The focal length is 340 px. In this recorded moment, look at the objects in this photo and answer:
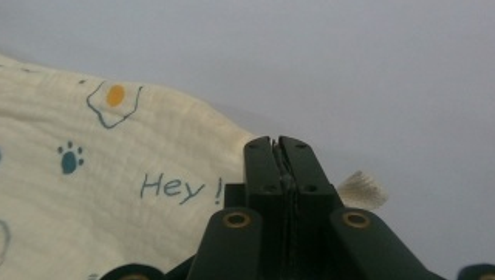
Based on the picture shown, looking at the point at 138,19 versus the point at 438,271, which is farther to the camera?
the point at 138,19

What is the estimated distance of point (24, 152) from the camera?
6.93 inches

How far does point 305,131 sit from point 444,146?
0.234ft

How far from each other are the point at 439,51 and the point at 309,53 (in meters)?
0.081

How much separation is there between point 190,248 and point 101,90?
10.0cm

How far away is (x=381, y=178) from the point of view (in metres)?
0.164

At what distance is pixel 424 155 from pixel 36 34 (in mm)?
253

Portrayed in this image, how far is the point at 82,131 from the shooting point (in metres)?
0.176

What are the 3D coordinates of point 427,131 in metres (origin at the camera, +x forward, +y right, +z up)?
(0.178, 0.096, 0.005)

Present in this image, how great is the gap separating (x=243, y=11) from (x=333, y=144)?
11.8 centimetres

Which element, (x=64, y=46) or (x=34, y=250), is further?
(x=64, y=46)

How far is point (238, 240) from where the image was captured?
6.6cm

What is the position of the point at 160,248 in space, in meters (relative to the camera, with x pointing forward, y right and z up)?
(0.141, -0.037, -0.046)

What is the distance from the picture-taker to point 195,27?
0.741ft

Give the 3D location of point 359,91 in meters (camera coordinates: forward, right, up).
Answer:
(0.193, 0.064, 0.027)

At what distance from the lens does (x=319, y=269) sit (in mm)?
79

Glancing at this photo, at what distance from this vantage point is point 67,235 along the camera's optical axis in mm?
153

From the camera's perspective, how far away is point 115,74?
0.671 ft

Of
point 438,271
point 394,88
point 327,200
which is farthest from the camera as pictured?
point 394,88

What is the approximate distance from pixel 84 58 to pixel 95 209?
0.345 feet

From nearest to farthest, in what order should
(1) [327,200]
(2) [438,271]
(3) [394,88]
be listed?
(1) [327,200]
(2) [438,271]
(3) [394,88]

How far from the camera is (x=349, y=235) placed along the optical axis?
0.068 metres
